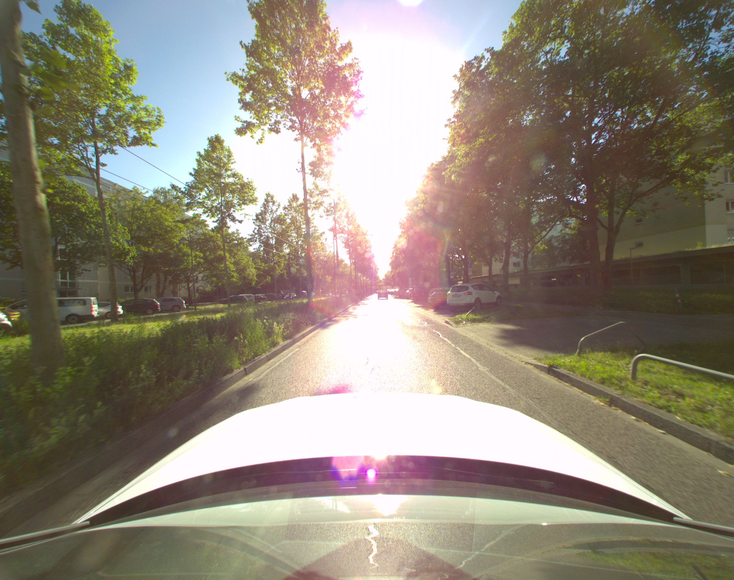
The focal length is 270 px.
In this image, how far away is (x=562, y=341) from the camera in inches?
272

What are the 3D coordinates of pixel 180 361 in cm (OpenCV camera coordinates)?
(-296, 112, 424)

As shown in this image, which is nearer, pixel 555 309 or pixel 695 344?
pixel 695 344

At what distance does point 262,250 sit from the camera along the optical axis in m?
38.0

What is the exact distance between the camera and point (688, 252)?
77.7 ft

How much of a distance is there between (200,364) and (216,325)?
2915 mm

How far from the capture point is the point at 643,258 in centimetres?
2757

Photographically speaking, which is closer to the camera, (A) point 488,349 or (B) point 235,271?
(A) point 488,349

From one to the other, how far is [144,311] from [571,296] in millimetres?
35685

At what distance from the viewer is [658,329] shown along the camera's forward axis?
7354 mm

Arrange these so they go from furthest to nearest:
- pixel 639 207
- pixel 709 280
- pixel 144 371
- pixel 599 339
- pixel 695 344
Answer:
pixel 639 207, pixel 709 280, pixel 599 339, pixel 695 344, pixel 144 371

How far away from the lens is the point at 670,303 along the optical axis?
10180mm

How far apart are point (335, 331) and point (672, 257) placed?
32625mm

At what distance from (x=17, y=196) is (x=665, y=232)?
43730mm

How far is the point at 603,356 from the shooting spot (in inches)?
197

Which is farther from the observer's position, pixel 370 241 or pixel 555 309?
pixel 370 241

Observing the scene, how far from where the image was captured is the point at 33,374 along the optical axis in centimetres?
280

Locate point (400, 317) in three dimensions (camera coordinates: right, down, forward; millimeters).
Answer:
(1526, 1554, 14669)

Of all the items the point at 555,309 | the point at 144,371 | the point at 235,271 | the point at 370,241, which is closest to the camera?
the point at 144,371

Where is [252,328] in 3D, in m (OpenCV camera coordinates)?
(-2.89, 0.96, 6.65)

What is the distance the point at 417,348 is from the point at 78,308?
87.0 ft

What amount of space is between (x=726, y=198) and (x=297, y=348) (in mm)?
40766

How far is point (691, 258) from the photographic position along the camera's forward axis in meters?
25.1
